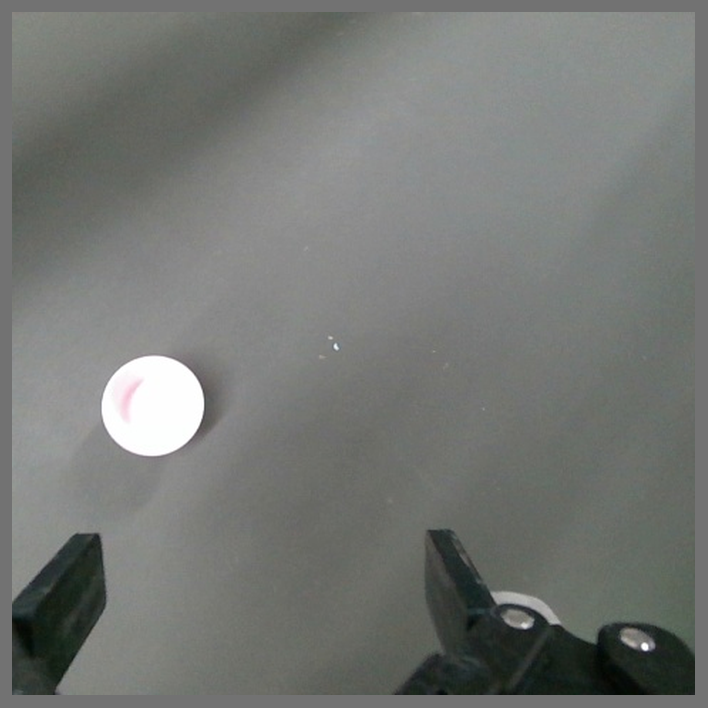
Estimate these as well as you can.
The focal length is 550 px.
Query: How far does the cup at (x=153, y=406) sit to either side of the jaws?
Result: Approximately 4.9 in left.
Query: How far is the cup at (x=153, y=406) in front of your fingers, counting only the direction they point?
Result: I'd say 13.1 in.
